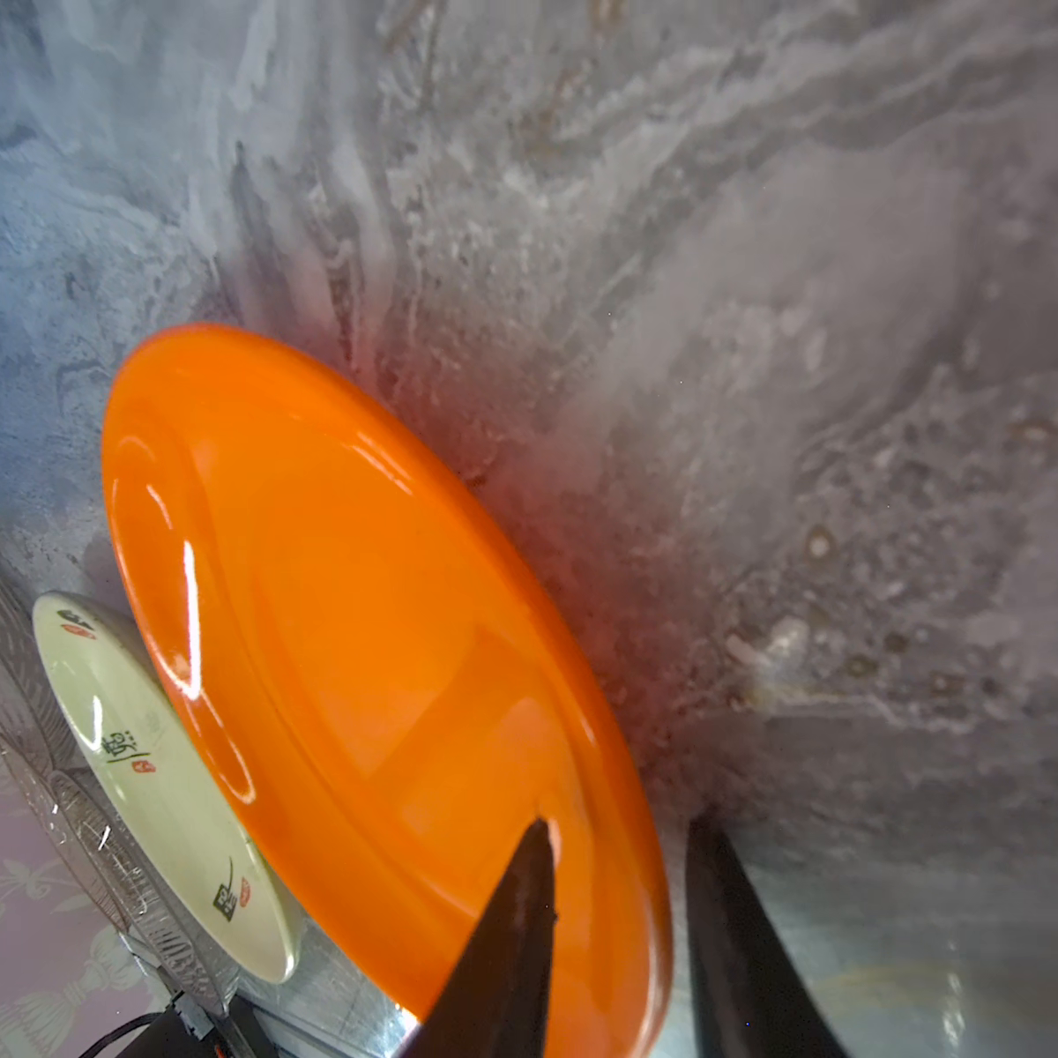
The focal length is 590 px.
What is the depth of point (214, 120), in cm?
9.9
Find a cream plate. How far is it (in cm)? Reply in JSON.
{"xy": [134, 743], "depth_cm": 25.0}
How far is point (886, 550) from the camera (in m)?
0.065
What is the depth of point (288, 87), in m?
0.087
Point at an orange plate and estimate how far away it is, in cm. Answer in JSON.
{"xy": [376, 674], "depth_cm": 12.0}
